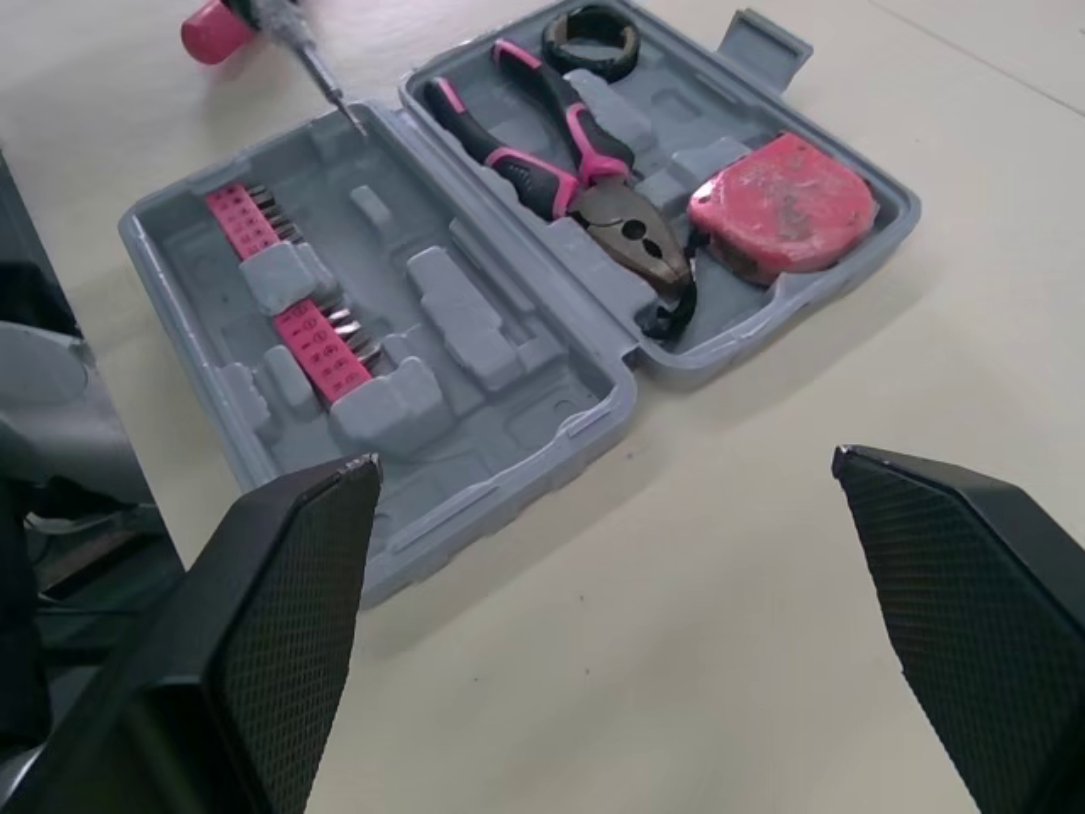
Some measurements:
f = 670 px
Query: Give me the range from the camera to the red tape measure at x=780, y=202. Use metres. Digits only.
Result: 0.24
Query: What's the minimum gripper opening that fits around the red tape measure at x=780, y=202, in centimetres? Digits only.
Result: 6
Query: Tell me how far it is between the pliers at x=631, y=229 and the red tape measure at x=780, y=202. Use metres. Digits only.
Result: 0.05
